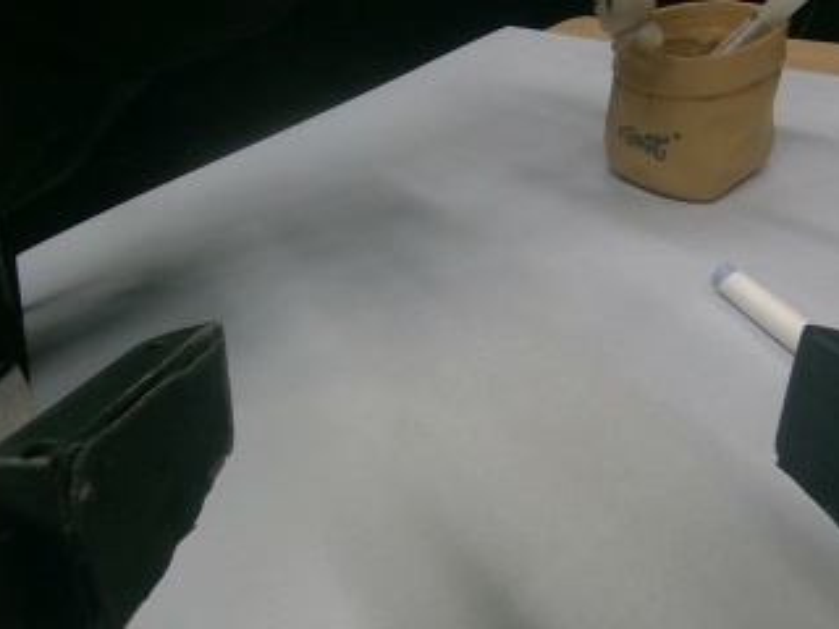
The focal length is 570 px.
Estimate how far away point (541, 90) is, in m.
0.450
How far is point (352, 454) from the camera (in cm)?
22.7
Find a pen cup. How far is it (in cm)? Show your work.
Location: (690, 106)
Endpoints: (610, 87), (771, 109)
Apparent size = sqrt((771 - 610)^2 + (109 - 87)^2) = 162 px
True size: about 7.7 cm
Depth = focal length * true size / apparent size = 570 * 7.7 / 162 = 27.1 cm
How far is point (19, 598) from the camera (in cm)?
5.6
